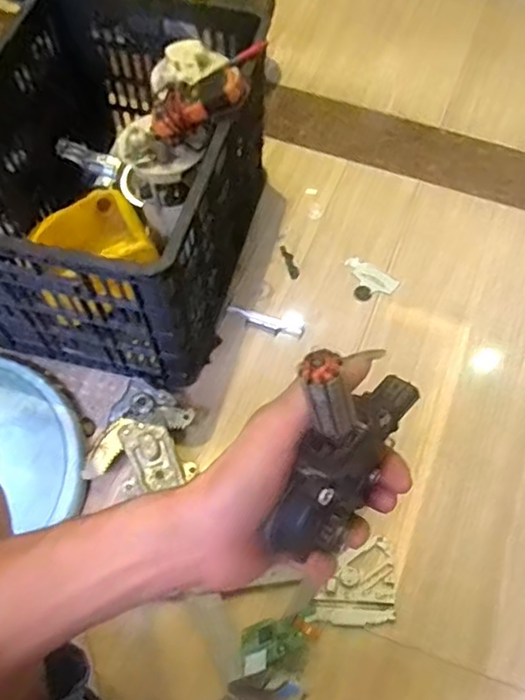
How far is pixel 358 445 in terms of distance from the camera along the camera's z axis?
29.5cm

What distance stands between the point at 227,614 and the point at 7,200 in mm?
681

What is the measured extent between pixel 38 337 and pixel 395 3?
1.063 metres

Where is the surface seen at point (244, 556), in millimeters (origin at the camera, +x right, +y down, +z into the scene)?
(-9, 112, 305)

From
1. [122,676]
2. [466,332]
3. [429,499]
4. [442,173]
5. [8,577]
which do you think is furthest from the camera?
[442,173]

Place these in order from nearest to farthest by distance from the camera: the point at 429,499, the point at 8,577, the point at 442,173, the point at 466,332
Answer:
the point at 8,577 < the point at 429,499 < the point at 466,332 < the point at 442,173

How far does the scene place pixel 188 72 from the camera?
2.749 ft

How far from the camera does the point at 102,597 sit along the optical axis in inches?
11.37

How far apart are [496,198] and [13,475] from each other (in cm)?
91.5

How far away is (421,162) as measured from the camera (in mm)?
1123

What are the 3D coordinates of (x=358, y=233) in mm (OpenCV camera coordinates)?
(166, -194, 1040)

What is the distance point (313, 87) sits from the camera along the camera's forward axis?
1.250 metres

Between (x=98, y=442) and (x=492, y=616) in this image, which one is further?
(x=98, y=442)

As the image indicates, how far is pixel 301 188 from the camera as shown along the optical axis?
1.095 m

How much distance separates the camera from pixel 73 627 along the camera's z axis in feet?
0.955

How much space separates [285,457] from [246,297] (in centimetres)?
70.8

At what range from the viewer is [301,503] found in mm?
299

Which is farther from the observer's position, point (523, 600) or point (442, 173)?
point (442, 173)

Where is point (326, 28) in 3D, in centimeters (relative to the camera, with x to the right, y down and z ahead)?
(13.9, -66.8, 134.4)

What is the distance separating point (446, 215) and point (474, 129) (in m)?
0.232

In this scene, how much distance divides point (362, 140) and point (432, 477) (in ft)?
2.170

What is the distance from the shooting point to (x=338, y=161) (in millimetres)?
1130

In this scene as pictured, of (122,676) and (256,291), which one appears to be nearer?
(122,676)
